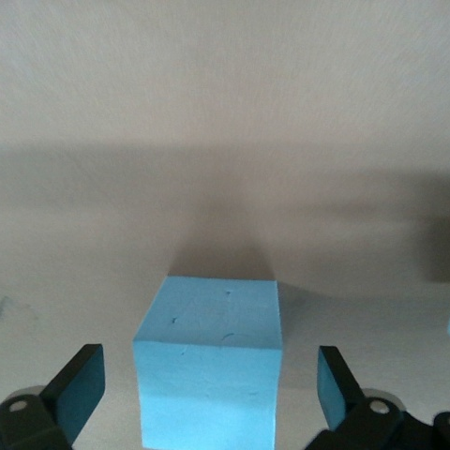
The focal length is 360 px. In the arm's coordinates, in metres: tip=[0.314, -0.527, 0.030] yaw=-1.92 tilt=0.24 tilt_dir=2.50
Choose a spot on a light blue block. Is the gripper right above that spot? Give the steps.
Light blue block: at (208, 369)
Where the gripper would land: (210, 366)
Gap right in the image ≈ 0.001 m
Gap up in the image ≈ 0.012 m
Image right, in the arm's axes = (cos(yaw), sin(yaw)) = (cos(-1.92), sin(-1.92)) = (-0.342, -0.940)
Image up, in the arm's axes = (-sin(yaw), cos(yaw)) = (0.940, -0.342)
Move = gap right × image right + gap up × image up = 0.001 × (-0.342, -0.940) + 0.012 × (0.940, -0.342) = (0.011, -0.005) m
New position = tip + move = (0.314, -0.527) + (0.011, -0.005) = (0.325, -0.532) m
Length of the move = √(0.011² + (-0.005)²) = 0.012 m
Lined up (within 0.02 m)? 0.012 < 0.02, so yes
